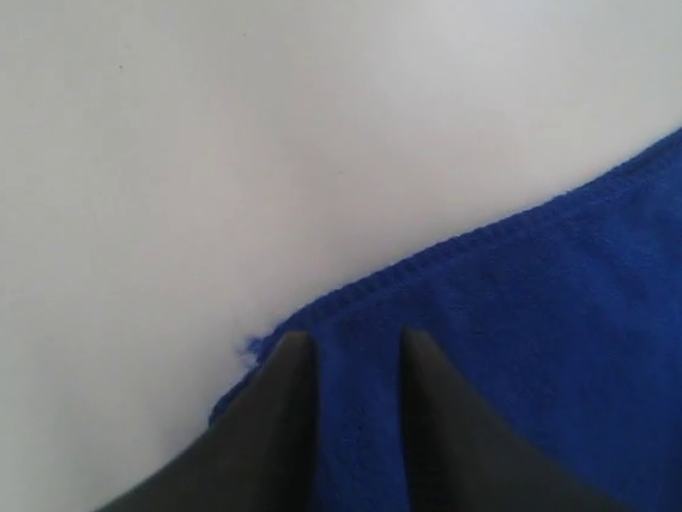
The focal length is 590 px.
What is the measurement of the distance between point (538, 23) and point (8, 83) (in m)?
0.187

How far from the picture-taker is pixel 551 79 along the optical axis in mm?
217

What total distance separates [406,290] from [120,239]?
8.3 centimetres

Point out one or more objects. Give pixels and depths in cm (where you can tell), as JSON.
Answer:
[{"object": "towel", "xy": [567, 317], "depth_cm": 17.7}, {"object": "small loose thread", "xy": [252, 349]}]

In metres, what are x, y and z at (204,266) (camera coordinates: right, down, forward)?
(-0.040, 0.003, 0.172)

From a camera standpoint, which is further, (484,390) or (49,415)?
(49,415)

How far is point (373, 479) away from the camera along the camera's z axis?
15.7cm

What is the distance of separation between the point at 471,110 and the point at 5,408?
166mm

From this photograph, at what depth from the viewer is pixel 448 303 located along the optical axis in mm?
172

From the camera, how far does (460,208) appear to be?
191 mm

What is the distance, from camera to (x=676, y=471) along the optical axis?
17.4cm

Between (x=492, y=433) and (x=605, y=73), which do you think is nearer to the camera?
(x=492, y=433)

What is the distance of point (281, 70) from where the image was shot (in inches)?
7.69

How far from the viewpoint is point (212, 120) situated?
0.185 meters

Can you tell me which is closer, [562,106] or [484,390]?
[484,390]

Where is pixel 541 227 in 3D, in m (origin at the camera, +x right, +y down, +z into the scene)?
(0.063, -0.009, 0.186)

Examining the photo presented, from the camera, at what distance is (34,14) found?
7.33 inches

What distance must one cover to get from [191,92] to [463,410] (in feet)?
0.453
